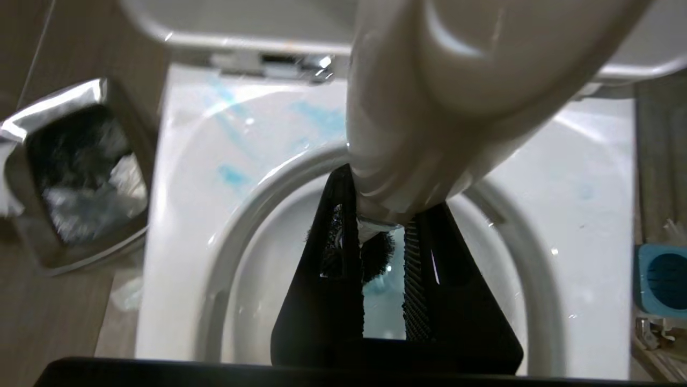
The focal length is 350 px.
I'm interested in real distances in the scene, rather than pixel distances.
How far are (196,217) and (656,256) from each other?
0.617 metres

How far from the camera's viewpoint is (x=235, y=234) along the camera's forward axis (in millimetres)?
281

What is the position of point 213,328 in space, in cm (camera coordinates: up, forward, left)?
(-11.2, 28.4, 10.8)

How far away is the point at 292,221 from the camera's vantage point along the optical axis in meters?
0.355

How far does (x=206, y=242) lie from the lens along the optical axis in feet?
0.881

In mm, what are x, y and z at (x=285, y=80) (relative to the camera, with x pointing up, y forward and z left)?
(95, 293, 50)

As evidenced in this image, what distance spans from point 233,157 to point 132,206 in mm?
276

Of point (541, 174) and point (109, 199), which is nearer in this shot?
point (541, 174)

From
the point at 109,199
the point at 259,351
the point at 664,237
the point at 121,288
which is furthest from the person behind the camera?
the point at 121,288

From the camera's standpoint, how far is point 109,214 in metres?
0.452

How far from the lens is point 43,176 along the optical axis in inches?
17.02

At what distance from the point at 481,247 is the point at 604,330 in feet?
0.385

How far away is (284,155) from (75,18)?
0.535 m

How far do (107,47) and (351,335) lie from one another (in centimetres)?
72.6

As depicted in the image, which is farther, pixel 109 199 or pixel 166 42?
pixel 109 199

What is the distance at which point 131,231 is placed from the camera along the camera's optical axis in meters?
0.394

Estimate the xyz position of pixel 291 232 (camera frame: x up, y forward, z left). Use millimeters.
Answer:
(-41, 362, 55)

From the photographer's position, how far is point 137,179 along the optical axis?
0.529m

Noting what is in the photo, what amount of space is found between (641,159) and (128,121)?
866 millimetres

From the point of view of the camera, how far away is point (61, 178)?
1.523ft

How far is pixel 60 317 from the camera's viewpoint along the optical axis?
0.560m

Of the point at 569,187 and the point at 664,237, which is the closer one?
the point at 569,187

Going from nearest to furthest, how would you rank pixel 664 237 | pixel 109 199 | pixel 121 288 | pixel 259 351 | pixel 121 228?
pixel 259 351 < pixel 121 228 < pixel 109 199 < pixel 664 237 < pixel 121 288
